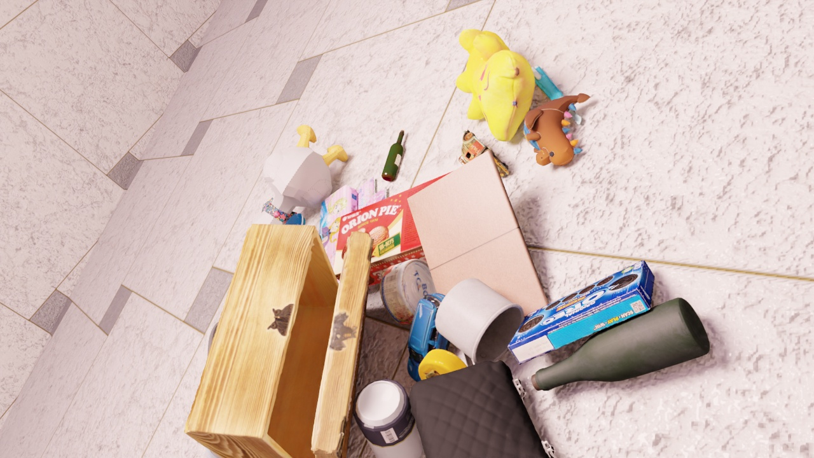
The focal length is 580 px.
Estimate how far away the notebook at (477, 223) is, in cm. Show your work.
Endpoints: (468, 162), (526, 315)
Real size ≈ 20.9 cm
Size in pixels = √((526 - 468)² + (315 - 162)²) = 164 px
Distance = focal length · real size / size in pixels = 580 · 20.9 / 164 = 73.9 cm
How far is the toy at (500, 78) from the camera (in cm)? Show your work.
Endpoints: (494, 32), (494, 138)
Real size ≈ 16.1 cm
Size in pixels = 138 - 32 = 106 px
Distance = focal length · real size / size in pixels = 580 · 16.1 / 106 = 88.1 cm
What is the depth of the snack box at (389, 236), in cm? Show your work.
Endpoints: (335, 274), (444, 176)
Real size ≈ 22.1 cm
Size in pixels = √((444 - 335)² + (274 - 176)²) = 147 px
Distance = focal length · real size / size in pixels = 580 · 22.1 / 147 = 87.2 cm
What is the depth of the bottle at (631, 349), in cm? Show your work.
Endpoints: (530, 380), (701, 322)
Real size ≈ 17.7 cm
Size in pixels = √((701 - 530)² + (380 - 322)²) = 181 px
Distance = focal length · real size / size in pixels = 580 · 17.7 / 181 = 56.7 cm
